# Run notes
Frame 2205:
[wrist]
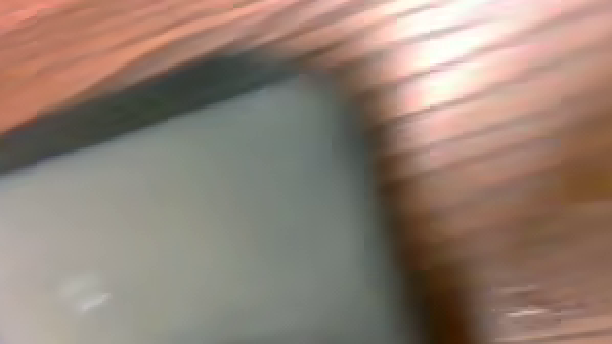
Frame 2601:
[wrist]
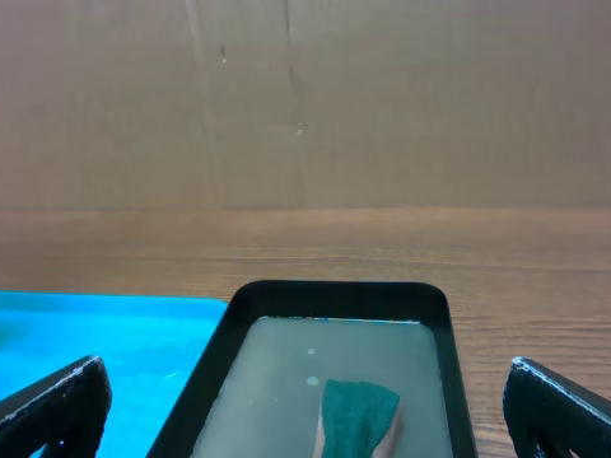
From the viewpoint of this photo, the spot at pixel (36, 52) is 632 mm away.
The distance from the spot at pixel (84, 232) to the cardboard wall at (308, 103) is 403 mm.
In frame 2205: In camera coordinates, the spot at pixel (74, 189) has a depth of 242 mm.
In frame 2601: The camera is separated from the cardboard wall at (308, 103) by 581 mm.
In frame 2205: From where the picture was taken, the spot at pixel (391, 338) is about 215 mm away.
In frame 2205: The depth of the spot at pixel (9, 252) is 257 mm.
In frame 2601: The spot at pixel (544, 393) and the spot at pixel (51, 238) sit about 715 mm from each other.
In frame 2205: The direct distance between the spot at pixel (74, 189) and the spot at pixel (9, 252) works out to 39 mm.
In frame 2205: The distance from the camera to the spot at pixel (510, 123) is 193 mm.
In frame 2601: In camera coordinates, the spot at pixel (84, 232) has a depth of 648 mm.
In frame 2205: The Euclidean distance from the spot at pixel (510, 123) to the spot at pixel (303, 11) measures 71 mm.
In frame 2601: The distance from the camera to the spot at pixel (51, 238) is 640 mm.
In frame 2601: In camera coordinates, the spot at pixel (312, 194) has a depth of 637 mm.
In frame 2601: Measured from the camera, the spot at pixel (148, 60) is 601 mm away.
